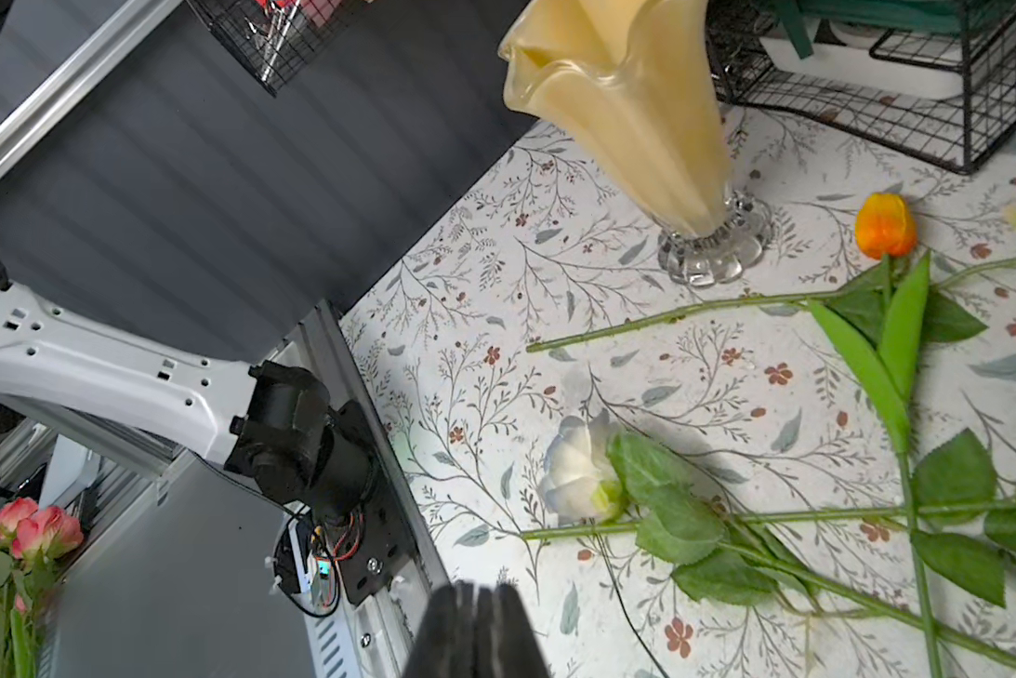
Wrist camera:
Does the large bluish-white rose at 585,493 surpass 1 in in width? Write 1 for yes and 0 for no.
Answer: 1
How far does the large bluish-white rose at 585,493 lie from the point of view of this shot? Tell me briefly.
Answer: The depth is 15.7 in.
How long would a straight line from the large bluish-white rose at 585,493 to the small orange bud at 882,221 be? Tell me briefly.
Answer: ~10.1 in
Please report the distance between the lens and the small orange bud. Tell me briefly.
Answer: Depth: 16.2 in.
